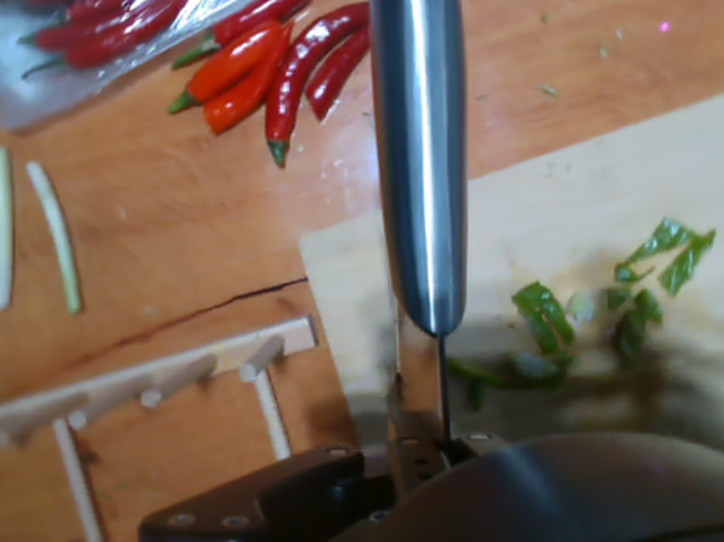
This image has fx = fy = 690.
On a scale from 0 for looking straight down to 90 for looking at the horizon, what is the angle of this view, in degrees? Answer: around 3 degrees
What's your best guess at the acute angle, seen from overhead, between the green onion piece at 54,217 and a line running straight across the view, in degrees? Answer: around 74 degrees
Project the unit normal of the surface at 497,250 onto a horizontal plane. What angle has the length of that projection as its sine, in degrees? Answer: around 1 degree
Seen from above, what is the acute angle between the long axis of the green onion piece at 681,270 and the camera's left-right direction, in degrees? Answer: around 53 degrees
